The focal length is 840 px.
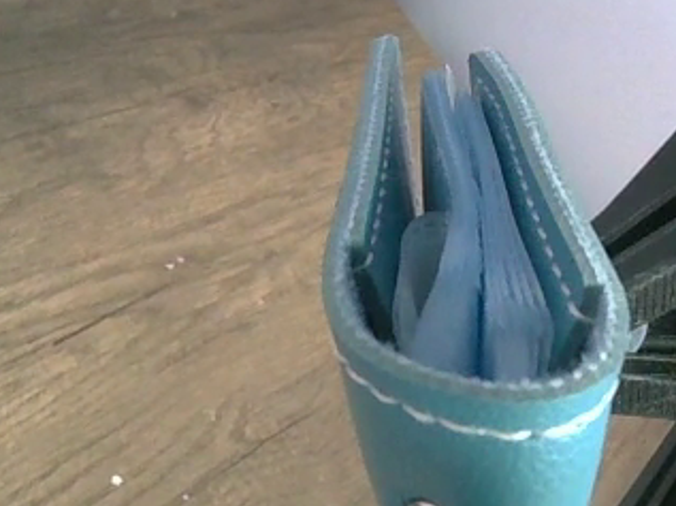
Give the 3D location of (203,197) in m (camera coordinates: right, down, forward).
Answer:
(-0.081, -0.034, 0.538)

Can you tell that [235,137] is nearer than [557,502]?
No

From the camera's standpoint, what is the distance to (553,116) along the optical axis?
74.6 centimetres

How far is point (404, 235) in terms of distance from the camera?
3.40 inches

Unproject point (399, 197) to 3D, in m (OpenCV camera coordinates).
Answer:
(0.007, -0.006, 0.088)

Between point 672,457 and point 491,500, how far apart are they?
66.5 centimetres

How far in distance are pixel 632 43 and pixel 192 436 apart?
1.559ft

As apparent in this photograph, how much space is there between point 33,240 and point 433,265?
422mm

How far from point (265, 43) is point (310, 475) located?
31.9cm

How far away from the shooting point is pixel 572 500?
2.37 inches

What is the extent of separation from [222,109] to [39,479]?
0.886 ft

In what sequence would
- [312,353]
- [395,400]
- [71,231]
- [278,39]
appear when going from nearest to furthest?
[395,400] → [71,231] → [312,353] → [278,39]

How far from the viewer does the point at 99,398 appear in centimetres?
44.5

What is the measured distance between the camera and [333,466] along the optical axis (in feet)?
1.61

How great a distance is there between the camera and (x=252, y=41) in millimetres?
628

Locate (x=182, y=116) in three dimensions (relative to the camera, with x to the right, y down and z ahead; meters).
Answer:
(-0.097, -0.087, 0.562)

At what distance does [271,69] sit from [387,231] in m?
0.56

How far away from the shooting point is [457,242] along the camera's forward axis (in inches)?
3.09

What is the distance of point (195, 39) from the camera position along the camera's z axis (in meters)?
0.60

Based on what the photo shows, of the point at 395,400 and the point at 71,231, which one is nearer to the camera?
the point at 395,400

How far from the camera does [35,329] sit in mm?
446

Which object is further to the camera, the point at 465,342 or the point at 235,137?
the point at 235,137

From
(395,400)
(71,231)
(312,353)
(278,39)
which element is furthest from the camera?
(278,39)
